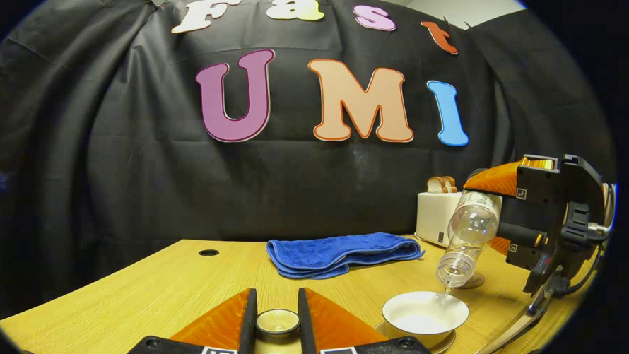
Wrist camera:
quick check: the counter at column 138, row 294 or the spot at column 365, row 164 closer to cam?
the counter at column 138, row 294
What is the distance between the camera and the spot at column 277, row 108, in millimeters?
~662 millimeters
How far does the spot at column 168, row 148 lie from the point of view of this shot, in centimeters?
~60.0 centimeters
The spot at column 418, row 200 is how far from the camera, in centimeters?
~70.7 centimeters
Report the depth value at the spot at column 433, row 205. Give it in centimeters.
~60.3 centimeters
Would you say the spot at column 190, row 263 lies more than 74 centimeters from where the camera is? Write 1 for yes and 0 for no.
0
